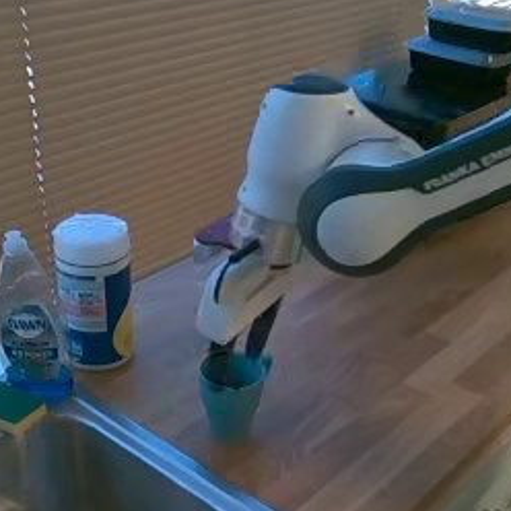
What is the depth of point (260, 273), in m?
0.839
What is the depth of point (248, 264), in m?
0.832
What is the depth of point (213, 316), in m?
0.828
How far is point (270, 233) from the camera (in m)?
0.820
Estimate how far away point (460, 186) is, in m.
0.661
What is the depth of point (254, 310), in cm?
87.4
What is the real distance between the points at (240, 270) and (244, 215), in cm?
5.8
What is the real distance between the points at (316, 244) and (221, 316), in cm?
14.4
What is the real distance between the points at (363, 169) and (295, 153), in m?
0.093
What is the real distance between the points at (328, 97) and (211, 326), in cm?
24.5
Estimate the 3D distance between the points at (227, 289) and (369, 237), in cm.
16.7
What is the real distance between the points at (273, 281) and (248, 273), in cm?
7.3
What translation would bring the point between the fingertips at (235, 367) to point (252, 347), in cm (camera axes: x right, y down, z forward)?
2.2, -2.3, 2.5
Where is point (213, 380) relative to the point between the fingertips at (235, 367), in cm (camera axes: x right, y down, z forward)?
-2.9, 1.1, -3.9
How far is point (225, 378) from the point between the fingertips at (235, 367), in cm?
5.4
